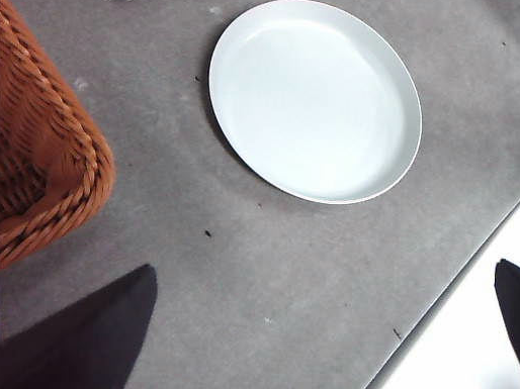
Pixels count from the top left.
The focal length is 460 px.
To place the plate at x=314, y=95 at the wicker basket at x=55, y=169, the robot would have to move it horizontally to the left in the image.
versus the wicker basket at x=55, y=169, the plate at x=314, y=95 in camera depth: farther
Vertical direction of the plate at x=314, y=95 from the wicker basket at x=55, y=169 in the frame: up
